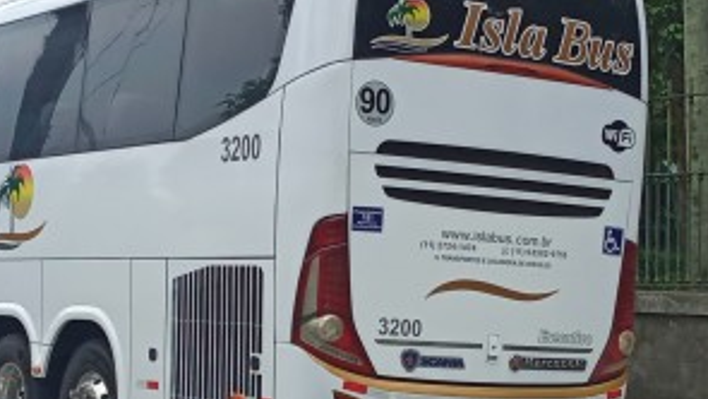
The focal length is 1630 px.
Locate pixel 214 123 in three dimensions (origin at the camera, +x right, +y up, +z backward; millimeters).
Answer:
(-872, 473, -10201)

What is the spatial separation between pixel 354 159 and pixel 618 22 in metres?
2.34

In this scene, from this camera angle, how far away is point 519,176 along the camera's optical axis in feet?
33.1

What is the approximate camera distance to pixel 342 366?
9365 mm

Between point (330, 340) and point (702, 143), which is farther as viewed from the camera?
point (702, 143)

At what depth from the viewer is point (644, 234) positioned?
1469 cm

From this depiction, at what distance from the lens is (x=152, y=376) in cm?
1053

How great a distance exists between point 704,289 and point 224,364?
18.8ft

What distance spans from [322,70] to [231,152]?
924mm

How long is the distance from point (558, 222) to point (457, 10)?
148cm

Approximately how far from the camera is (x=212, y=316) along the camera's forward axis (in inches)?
398

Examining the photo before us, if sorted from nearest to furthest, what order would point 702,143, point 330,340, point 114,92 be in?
point 330,340 → point 114,92 → point 702,143

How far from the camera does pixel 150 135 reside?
1082 centimetres

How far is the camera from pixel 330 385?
30.6ft

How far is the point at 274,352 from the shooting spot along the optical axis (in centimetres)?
950

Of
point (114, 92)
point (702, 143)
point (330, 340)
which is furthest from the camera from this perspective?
point (702, 143)

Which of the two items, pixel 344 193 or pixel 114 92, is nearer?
pixel 344 193

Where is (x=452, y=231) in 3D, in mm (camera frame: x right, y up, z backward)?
(587, -195, -9790)

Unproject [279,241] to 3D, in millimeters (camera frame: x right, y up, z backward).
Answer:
(-436, -246, -9542)

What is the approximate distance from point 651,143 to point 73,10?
20.2 ft

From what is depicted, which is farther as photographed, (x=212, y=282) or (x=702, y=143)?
(x=702, y=143)

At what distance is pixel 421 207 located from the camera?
381 inches

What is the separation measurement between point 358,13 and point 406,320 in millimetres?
1814
